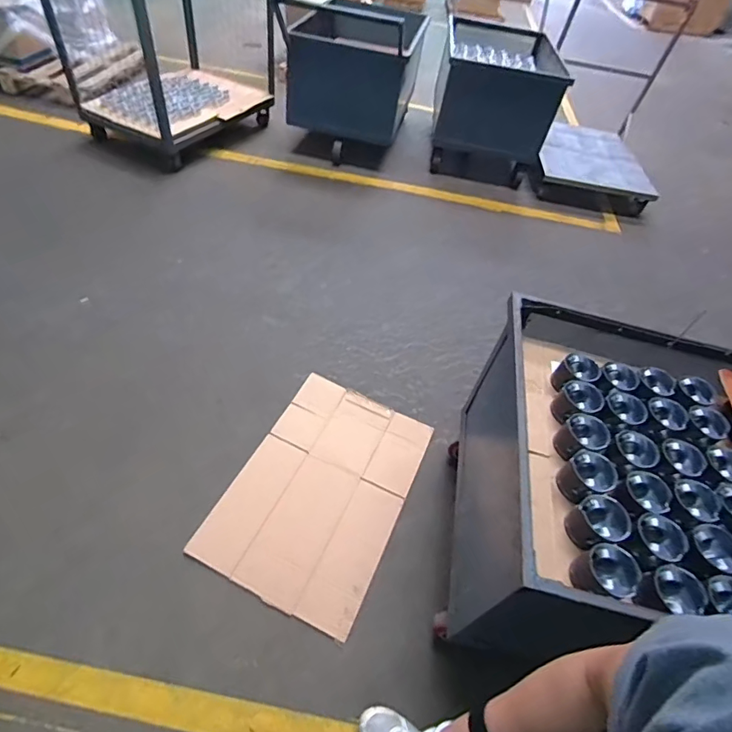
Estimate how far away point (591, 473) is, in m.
0.90
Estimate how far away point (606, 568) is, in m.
0.77
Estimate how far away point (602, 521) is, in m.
0.84
